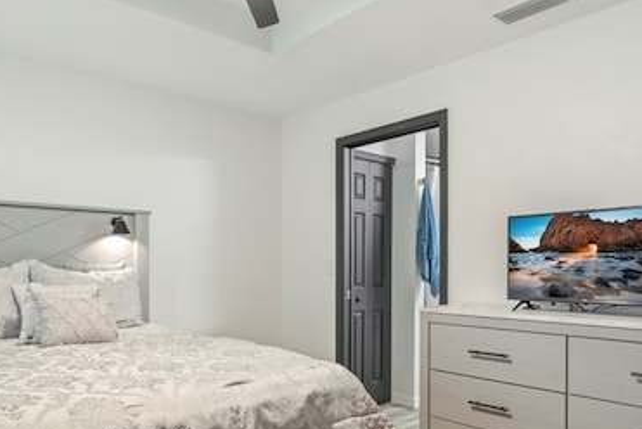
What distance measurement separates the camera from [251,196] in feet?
14.6

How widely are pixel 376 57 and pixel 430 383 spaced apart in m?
2.05

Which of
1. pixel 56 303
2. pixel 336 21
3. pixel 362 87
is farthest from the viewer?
pixel 362 87

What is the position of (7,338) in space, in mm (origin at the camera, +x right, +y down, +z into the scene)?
(-1695, 665, 2528)

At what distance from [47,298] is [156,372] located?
1145 mm

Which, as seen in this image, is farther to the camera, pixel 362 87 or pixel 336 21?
pixel 362 87

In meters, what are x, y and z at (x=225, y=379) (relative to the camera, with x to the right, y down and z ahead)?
(-0.32, 0.55, 1.62)

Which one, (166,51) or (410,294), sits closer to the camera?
(166,51)

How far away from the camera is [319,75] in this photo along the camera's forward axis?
372 centimetres

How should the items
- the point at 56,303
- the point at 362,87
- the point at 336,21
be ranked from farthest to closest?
the point at 362,87
the point at 336,21
the point at 56,303

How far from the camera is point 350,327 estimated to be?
164 inches

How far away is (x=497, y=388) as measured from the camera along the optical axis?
8.57 ft

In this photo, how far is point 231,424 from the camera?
1432 mm

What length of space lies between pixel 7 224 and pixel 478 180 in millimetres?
2957

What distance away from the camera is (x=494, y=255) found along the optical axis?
3.19 meters

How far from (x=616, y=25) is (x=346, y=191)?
2008mm

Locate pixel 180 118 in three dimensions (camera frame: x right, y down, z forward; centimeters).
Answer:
(-112, -75, 403)

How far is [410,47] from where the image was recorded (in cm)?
328

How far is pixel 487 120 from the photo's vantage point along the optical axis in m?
3.33

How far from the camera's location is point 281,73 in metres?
3.67

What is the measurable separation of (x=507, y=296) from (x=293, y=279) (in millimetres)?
2048

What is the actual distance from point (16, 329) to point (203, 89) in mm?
2197

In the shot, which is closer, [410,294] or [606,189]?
[606,189]
